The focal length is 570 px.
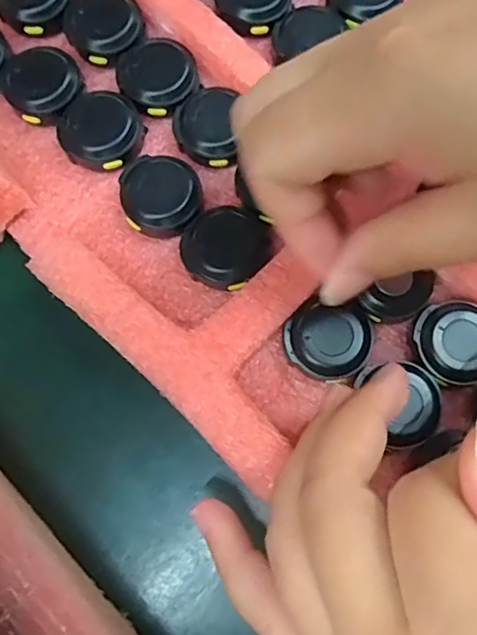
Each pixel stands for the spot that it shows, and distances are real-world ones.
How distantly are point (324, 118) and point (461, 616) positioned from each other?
0.354 feet

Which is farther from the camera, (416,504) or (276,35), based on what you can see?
(276,35)

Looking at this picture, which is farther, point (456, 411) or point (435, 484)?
point (456, 411)

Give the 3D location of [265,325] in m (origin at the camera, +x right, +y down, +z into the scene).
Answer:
(0.009, 0.003, 0.196)

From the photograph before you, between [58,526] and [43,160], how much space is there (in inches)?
5.36

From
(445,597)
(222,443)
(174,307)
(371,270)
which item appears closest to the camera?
(445,597)

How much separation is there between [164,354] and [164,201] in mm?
57

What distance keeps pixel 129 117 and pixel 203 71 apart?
0.123ft

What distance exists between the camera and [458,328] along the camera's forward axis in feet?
0.64

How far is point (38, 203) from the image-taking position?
219 millimetres

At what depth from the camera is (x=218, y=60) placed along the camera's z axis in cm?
22.0

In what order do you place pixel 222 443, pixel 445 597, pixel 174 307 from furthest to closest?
pixel 174 307 > pixel 222 443 > pixel 445 597

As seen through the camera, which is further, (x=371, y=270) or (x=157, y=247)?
(x=157, y=247)

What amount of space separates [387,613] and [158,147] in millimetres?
177

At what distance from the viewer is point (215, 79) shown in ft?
0.74

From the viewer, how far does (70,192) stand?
0.724 feet

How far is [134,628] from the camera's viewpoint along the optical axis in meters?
0.19

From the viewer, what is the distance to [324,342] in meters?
0.20

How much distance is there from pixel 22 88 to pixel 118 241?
0.229ft

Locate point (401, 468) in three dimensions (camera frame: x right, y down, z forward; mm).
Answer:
(56, 52, 196)

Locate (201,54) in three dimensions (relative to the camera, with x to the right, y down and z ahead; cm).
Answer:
(-1.4, -10.4, 22.4)

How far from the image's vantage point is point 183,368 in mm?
189

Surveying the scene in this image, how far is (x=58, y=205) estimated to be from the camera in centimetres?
22.0
